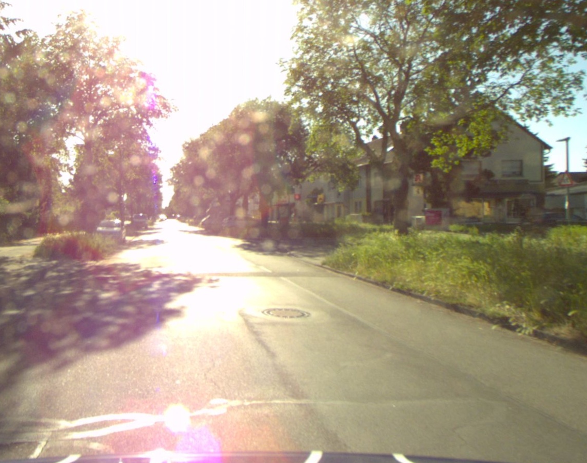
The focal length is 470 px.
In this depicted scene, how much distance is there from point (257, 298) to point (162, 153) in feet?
108

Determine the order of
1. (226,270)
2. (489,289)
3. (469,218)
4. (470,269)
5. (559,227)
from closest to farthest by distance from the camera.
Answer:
(489,289)
(470,269)
(226,270)
(559,227)
(469,218)

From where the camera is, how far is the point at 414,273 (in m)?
11.8

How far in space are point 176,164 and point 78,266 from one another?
4575 centimetres

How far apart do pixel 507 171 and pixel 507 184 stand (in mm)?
1078

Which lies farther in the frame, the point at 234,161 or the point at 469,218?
the point at 469,218

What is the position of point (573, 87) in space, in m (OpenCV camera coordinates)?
(7.34, -4.06, 15.86)

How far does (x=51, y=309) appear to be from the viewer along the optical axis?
757cm

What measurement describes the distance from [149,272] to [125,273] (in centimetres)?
84

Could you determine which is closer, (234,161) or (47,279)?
(47,279)

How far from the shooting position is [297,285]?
1182 cm

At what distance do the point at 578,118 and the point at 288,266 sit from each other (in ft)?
30.5

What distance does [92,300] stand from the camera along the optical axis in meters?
8.65

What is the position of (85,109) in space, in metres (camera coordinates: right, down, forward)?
(-8.90, -5.26, 18.46)

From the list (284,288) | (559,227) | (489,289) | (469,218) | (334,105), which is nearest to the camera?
(489,289)

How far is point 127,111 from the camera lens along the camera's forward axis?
24450mm

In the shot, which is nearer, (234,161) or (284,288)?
(284,288)

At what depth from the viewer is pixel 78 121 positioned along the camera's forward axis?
60.5 ft

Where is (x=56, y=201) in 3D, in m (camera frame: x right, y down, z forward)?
(-21.76, -2.68, 39.14)

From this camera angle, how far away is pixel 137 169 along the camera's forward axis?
40565 millimetres

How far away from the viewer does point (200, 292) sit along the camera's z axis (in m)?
10.3

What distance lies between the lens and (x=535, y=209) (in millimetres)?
46147

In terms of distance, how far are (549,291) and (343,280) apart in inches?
216
